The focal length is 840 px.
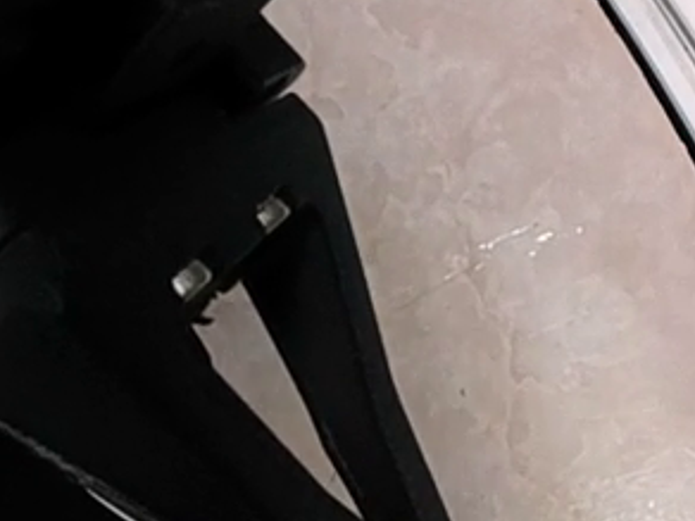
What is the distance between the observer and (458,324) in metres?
0.307

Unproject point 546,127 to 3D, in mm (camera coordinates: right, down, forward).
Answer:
(72, -47, 296)

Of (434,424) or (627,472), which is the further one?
(434,424)

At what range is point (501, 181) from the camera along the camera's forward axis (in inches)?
11.96

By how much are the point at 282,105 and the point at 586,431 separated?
19.9 cm

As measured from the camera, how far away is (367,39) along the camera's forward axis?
34.1 cm

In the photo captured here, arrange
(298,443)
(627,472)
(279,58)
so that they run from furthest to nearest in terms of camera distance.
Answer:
(298,443) > (627,472) > (279,58)

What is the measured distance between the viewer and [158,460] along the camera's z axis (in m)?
0.084

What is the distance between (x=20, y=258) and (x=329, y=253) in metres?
0.051

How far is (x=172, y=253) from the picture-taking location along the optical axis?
0.089 m

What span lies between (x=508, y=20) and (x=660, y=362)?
0.137 metres

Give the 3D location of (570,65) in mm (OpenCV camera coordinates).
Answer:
(82, -70, 293)

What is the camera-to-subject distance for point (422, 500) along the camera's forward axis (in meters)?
0.114

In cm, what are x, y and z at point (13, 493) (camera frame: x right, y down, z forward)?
(-4.4, 3.2, 10.4)

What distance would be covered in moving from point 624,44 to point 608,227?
66 millimetres

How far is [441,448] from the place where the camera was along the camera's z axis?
30.4 centimetres

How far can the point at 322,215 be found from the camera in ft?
0.383

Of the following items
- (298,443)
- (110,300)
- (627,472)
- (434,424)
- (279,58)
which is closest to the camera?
(110,300)

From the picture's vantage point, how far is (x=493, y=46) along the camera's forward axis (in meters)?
0.309

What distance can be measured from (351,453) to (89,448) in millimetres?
45

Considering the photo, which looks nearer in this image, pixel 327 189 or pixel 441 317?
pixel 327 189

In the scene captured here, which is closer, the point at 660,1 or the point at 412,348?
the point at 660,1

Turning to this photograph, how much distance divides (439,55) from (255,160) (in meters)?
0.229
